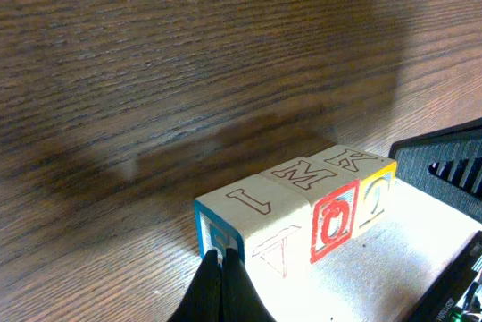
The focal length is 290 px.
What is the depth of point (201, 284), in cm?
7.1
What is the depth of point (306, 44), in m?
0.119
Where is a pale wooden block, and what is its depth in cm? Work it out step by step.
Position in the image: (313, 179)
Edges: (298, 157), (345, 240)
Size in pixels = √((345 - 298)² + (240 - 157)²) = 95 px
True size ≈ 4.1 cm
Depth = focal length · true size / size in pixels = 290 · 4.1 / 95 = 12.5 cm
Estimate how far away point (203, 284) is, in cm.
7.1
